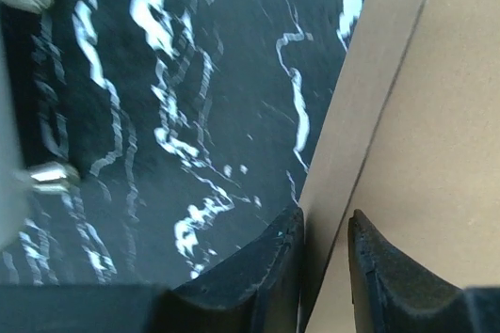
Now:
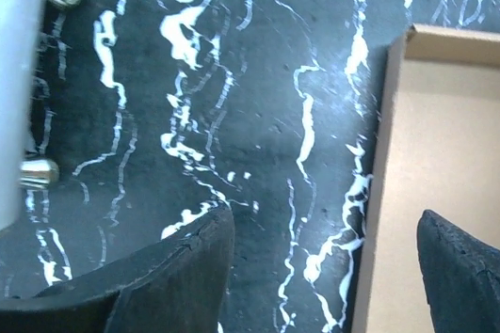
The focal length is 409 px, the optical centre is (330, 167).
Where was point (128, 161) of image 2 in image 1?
[134, 160]
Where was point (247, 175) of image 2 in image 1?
[243, 168]
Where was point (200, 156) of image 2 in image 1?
[195, 151]
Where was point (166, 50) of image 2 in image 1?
[141, 38]
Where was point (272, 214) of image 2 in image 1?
[275, 209]
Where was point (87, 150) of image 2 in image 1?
[96, 149]
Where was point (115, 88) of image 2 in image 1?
[106, 87]
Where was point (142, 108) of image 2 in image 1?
[133, 105]
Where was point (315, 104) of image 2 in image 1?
[305, 81]
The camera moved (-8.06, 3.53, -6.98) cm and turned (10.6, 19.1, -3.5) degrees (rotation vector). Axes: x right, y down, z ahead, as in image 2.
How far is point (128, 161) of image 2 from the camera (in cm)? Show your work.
Same point in image 1: (134, 160)
Lens distortion: small
With the camera's turn undone = (134, 160) rotated by (-10.6, -19.1, 3.5) degrees = (-81, 225)
Shift in x = -81 - 128 = -209 px
Pixels from centre = -81 - 330 = -411 px
Depth = (focal length * move right - pixels from centre * move ahead) / shift = (409 * (-8.06) - (-411) * (-6.98)) / (-209) = (-3296.54 - 2868.78) / (-209) = -6165.32 / (-209) = 29.5 cm
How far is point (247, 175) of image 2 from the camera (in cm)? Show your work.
Same point in image 1: (243, 168)
Lens distortion: small
With the camera's turn undone = (243, 168) rotated by (-10.6, -19.1, 3.5) degrees = (77, 240)
Shift in x = 77 - 247 = -170 px
Pixels from centre = 77 - 330 = -253 px
Depth = (focal length * move right - pixels from centre * move ahead) / shift = (409 * (-8.06) - (-253) * (-6.98)) / (-170) = (-3296.54 - 1765.94) / (-170) = -5062.48 / (-170) = 29.8 cm
